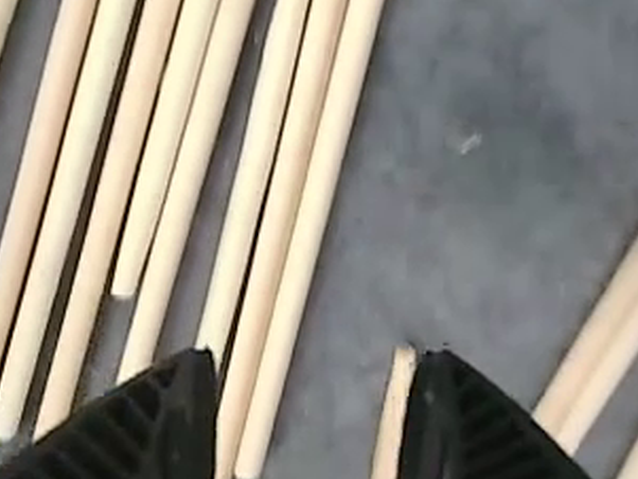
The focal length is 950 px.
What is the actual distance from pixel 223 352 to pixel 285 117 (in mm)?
49

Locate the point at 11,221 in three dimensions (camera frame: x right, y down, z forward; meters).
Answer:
(-0.054, -0.003, 0.166)

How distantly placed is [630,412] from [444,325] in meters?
0.043

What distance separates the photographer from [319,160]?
161 mm

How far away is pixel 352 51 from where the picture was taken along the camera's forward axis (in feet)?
0.505

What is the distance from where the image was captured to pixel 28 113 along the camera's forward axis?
163 millimetres

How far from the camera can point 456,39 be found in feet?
0.525

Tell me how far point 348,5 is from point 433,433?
0.073 m

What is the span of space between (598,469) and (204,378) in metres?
0.109

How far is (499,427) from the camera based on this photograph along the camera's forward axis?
11.3 cm

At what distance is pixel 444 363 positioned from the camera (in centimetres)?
12.5

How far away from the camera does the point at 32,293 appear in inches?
6.71

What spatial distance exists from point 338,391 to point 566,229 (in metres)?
0.054

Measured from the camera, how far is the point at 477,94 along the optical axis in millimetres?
164

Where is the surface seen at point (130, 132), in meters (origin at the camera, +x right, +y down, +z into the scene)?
(-0.032, -0.018, 0.160)

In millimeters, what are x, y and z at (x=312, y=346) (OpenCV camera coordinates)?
(-1, 21, 184)

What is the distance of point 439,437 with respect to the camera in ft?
0.373
